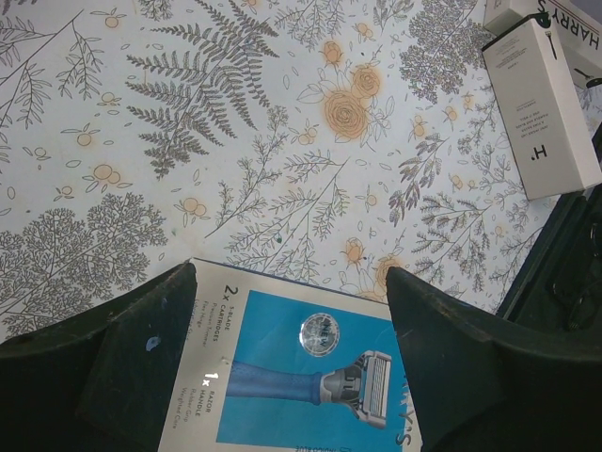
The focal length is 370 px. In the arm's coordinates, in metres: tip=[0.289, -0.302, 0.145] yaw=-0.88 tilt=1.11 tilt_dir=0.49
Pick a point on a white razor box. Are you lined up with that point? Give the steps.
White razor box: at (542, 115)
Spot straight below the gripper: (238, 282)
Error right in the image ~ 0.283 m
Error up in the image ~ 0.163 m
Image right, in the arm's axes = (cos(yaw), sin(yaw)) = (cos(-0.88), sin(-0.88)) = (0.637, -0.771)
Image up, in the arm's axes = (-sin(yaw), cos(yaw)) = (0.771, 0.637)
Move = error right * image right + error up * image up = 0.283 * (0.637, -0.771) + 0.163 * (0.771, 0.637) = (0.306, -0.114) m
Target = tip + move = (0.289, -0.302) + (0.306, -0.114) = (0.595, -0.416) m
Length of the move = sqrt(0.306**2 + (-0.114)**2) = 0.327 m
Lined up (within 0.02 m)? 0.327 >= 0.02, so no
